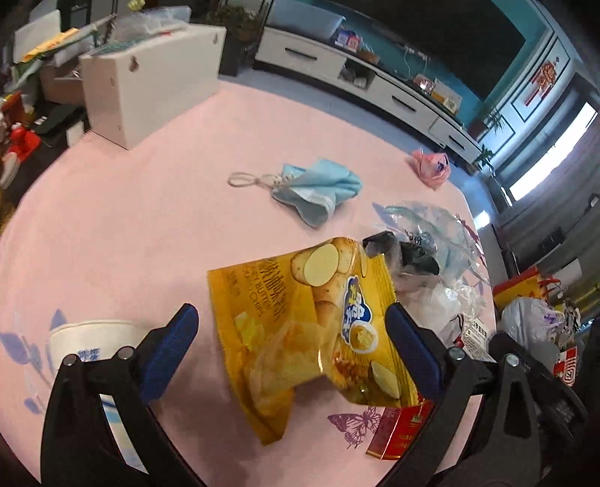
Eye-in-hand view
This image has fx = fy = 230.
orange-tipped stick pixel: no orange-tipped stick in view
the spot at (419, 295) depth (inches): 7.5
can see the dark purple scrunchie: false
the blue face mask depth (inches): 8.1
